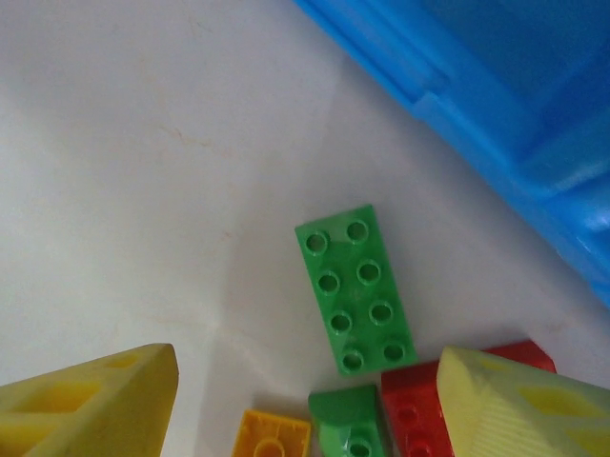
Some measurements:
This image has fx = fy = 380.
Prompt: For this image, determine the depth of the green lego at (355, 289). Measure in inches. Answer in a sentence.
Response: It's 5.7 in away.

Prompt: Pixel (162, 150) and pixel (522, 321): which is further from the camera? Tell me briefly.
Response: Pixel (162, 150), by depth.

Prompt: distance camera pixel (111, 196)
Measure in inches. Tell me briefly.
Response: Somewhere near 7.2 in.

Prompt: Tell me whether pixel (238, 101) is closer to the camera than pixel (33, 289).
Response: Yes

